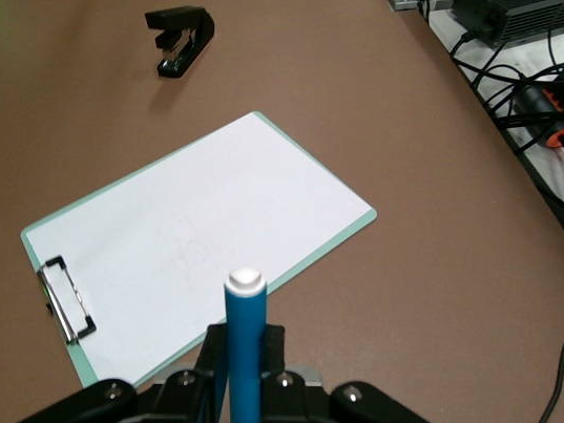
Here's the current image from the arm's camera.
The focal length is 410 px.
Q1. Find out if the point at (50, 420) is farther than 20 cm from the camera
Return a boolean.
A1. False

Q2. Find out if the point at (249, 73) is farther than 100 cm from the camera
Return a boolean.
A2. False

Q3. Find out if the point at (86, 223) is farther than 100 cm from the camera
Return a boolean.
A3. False

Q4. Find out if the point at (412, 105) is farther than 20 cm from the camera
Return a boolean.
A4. True

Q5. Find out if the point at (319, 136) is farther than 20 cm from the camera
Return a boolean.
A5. True

